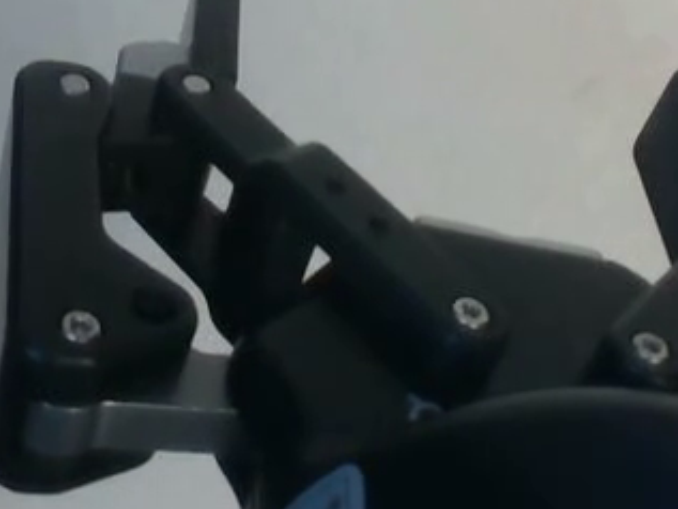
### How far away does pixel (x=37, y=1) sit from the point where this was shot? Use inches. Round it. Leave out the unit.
18

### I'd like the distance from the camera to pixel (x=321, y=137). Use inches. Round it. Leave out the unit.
19

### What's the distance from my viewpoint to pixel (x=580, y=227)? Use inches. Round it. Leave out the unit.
20

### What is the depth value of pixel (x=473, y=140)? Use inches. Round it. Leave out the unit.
19

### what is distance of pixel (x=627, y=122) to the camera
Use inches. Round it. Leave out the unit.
19

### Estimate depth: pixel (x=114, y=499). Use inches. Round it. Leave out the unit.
24

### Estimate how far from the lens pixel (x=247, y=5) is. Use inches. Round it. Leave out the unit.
18

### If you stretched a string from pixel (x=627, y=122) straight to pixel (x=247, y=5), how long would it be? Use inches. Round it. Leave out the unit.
6

